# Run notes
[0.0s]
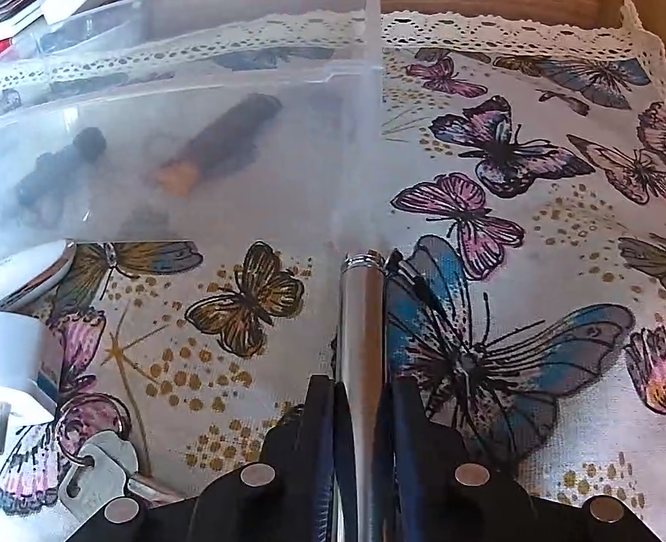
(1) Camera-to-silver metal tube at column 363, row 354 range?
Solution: 4.6 inches
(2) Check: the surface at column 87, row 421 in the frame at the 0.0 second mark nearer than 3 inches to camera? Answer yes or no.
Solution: No
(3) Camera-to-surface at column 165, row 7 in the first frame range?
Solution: 9.6 inches
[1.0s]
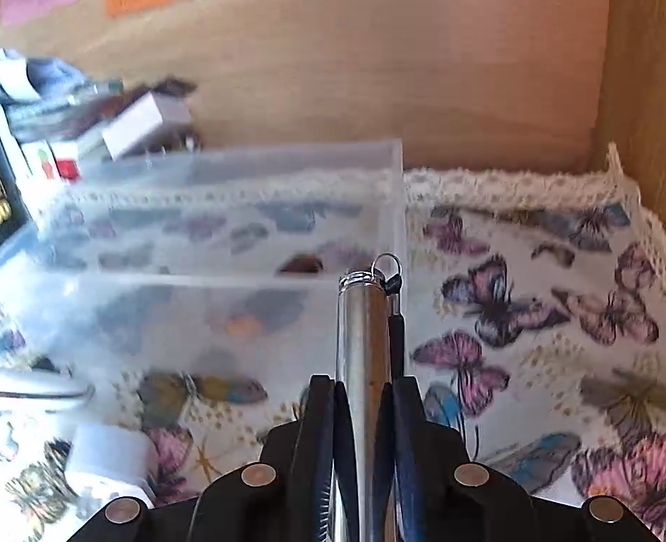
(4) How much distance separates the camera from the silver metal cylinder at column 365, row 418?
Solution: 4.1 inches
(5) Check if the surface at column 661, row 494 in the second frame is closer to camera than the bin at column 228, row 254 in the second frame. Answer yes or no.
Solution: Yes
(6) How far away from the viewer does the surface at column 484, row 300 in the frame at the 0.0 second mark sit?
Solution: 5.8 inches
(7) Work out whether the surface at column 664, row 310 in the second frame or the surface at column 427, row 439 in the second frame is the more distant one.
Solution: The surface at column 664, row 310 in the second frame
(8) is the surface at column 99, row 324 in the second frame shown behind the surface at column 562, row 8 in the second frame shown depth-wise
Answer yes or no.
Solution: No
